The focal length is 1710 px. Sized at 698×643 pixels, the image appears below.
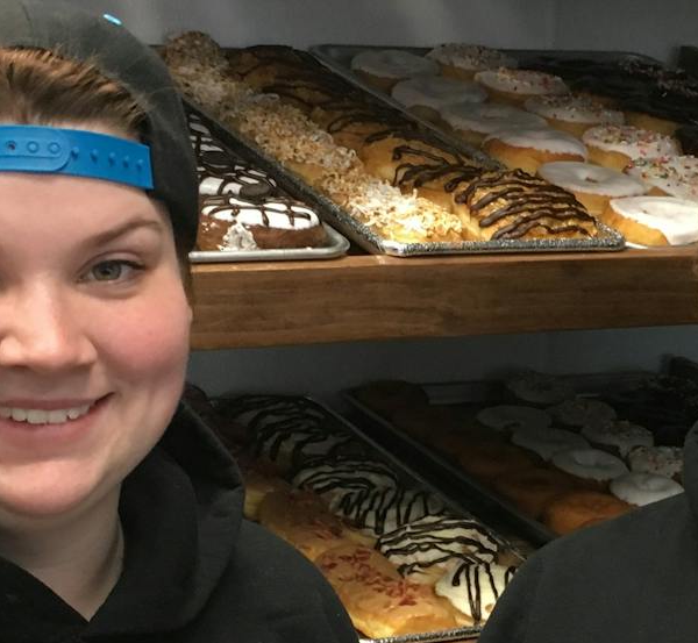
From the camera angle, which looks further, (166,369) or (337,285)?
(337,285)

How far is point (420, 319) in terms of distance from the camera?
7.14 ft

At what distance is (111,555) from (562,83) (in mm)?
1849

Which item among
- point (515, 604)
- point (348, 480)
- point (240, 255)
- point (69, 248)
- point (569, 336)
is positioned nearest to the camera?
point (69, 248)

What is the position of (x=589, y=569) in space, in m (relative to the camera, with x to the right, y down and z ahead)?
(0.24, 0.25, 1.71)

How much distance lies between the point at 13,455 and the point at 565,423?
1.90 meters

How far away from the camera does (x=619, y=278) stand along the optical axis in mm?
2282

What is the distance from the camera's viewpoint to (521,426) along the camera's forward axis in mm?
2970

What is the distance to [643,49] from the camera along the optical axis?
340 cm

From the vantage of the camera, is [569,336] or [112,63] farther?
[569,336]

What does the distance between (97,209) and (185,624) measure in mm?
362

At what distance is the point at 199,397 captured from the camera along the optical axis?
2.70 m

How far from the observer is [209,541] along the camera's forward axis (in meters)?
1.44

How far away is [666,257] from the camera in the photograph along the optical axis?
2.31 metres

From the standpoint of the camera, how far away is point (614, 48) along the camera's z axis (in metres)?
3.38

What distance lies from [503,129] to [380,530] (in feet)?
2.23

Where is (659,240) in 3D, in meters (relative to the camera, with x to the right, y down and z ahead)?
(0.44, -0.12, 2.43)

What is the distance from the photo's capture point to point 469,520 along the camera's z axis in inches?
103

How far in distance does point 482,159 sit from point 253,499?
624 mm

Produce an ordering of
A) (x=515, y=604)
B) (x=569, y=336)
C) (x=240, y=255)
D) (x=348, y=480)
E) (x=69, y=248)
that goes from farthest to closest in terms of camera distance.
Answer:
1. (x=569, y=336)
2. (x=348, y=480)
3. (x=240, y=255)
4. (x=515, y=604)
5. (x=69, y=248)

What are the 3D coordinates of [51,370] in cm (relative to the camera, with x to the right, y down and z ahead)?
(-21, 3, 118)

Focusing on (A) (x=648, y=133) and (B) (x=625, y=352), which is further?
(B) (x=625, y=352)

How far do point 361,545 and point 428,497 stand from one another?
0.24 m
